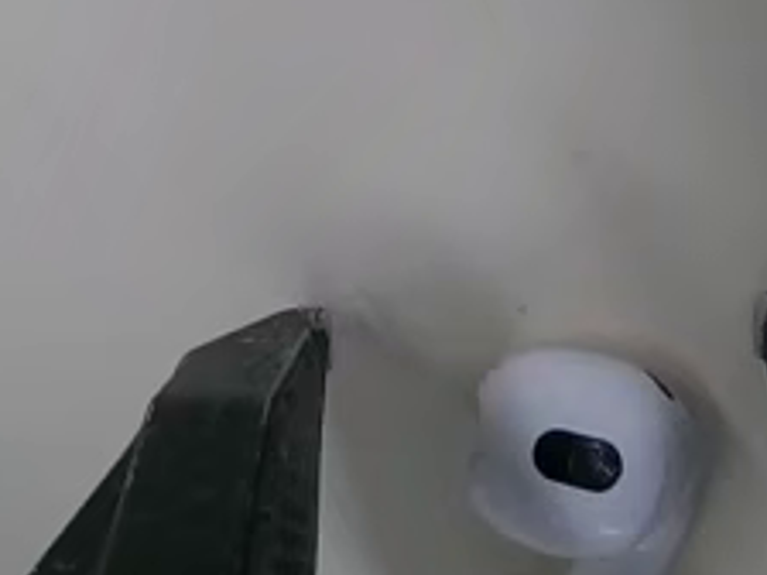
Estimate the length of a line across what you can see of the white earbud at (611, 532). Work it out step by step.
True size ≈ 1.5 cm
Opposite edges: (501, 532), (686, 532)
Size in pixels = 686 − 501 = 185 px
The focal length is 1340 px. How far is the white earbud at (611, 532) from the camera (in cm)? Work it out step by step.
Distance = focal length × true size ÷ size in pixels = 1340 × 1.5 ÷ 185 = 10.9 cm
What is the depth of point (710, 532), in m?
0.110
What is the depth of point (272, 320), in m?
0.090
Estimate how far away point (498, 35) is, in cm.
10.4
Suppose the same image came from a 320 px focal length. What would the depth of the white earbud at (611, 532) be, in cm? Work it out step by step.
Distance = focal length × true size ÷ size in pixels = 320 × 1.5 ÷ 185 = 2.6 cm
